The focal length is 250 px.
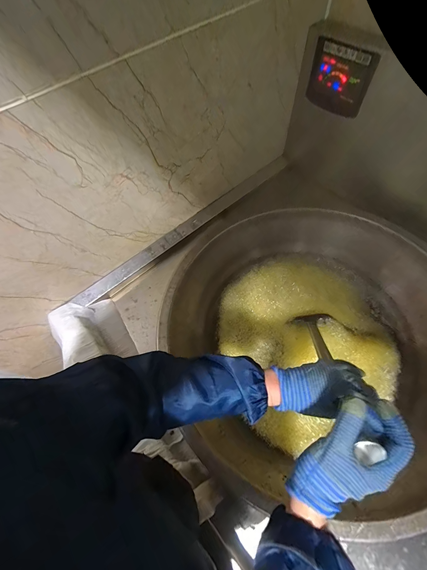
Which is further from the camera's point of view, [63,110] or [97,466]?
[63,110]

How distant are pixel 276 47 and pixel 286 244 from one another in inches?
18.77

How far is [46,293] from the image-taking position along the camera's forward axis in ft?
2.070

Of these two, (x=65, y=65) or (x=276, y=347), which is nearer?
(x=65, y=65)

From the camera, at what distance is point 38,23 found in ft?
1.113

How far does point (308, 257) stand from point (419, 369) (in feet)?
1.363

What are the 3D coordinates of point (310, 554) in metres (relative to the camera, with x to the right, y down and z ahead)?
(0.089, 0.248, 0.233)

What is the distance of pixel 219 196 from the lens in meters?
0.833

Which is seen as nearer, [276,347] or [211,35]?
[211,35]

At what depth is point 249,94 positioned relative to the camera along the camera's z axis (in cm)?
65.4

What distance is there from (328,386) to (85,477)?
28.7 cm

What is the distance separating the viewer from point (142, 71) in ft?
1.432

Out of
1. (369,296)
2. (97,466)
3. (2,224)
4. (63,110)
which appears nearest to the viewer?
(97,466)

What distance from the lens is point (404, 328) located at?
28.77 inches

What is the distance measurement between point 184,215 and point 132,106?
33.1 centimetres

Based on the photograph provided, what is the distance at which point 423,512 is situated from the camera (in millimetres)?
445

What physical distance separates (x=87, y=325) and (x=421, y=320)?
89.7 centimetres

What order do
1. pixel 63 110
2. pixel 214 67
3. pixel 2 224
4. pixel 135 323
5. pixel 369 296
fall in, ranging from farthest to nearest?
pixel 369 296, pixel 135 323, pixel 214 67, pixel 2 224, pixel 63 110

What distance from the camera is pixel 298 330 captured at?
0.729 m

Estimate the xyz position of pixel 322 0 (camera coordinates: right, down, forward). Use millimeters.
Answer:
(258, -672, 600)

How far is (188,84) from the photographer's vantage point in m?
0.506

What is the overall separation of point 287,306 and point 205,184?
437 millimetres

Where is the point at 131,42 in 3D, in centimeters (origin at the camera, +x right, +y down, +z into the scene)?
(-13.5, -40.0, 42.0)
